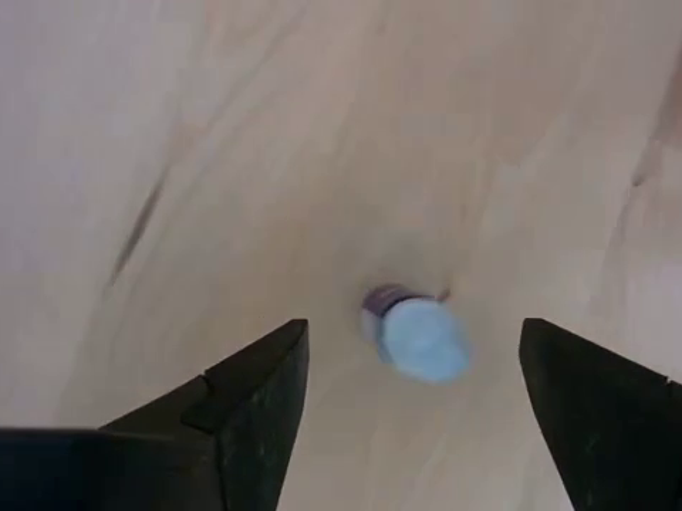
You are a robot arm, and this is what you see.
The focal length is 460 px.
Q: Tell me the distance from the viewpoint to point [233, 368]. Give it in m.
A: 0.079 meters
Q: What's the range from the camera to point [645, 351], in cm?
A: 15.7 centimeters
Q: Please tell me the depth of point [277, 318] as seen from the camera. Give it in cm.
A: 13.2 centimeters
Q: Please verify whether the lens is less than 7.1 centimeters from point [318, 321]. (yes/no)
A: no
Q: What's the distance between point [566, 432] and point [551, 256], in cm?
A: 8.6 centimeters
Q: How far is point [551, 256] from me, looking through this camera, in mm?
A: 147 millimeters
